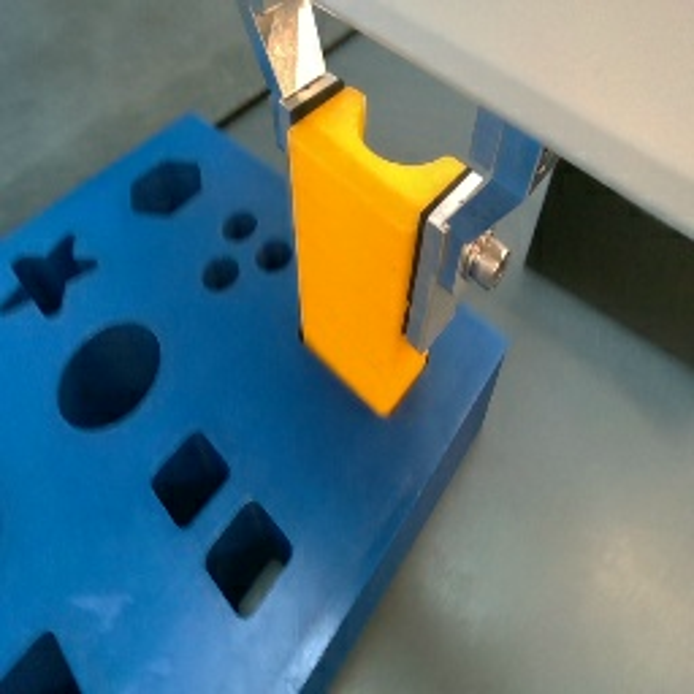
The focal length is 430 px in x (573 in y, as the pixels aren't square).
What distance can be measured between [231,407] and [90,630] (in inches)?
2.65

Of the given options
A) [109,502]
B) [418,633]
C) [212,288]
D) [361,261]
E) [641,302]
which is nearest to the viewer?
[361,261]

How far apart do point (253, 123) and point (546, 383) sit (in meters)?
0.27

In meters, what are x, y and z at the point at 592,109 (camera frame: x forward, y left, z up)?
(0.061, -0.037, 0.026)

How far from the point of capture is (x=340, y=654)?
0.479ft

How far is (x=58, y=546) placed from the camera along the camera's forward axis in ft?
0.45

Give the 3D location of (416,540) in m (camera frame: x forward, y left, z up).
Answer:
(0.183, -0.033, -0.062)

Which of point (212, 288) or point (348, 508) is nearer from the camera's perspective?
point (348, 508)

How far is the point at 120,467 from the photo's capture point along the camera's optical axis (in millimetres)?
151

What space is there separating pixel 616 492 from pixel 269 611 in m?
0.16

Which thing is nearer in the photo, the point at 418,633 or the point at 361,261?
the point at 361,261

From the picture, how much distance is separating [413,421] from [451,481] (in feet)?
0.17

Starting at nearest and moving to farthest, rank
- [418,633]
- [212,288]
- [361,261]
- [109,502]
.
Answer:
1. [361,261]
2. [109,502]
3. [418,633]
4. [212,288]

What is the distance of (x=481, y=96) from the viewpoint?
7.1 cm

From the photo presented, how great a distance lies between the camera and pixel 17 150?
0.898ft

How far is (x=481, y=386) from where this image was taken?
0.16m

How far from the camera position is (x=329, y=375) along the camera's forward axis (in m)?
0.17

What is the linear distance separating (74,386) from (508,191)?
176mm

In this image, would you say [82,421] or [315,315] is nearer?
[315,315]

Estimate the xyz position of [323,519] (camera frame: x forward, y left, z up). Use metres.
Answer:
(0.140, 0.005, -0.042)

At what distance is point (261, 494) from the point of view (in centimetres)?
14.4

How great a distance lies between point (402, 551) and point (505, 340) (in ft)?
0.25

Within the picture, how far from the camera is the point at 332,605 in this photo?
12.7 centimetres
